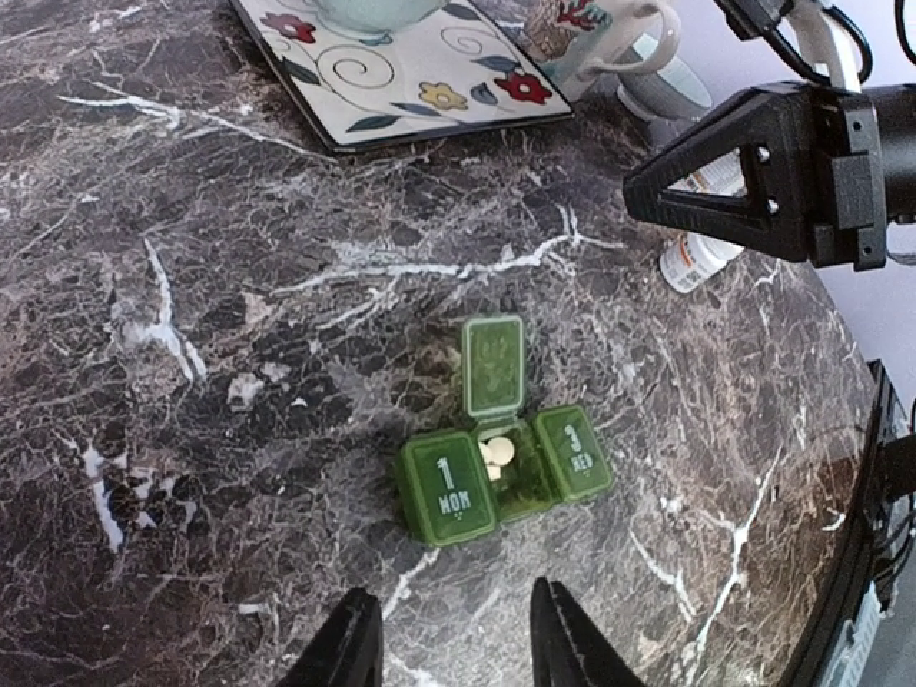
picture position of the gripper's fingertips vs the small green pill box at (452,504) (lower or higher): lower
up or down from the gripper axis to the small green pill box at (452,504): down
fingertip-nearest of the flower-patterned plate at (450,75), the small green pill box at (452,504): the small green pill box
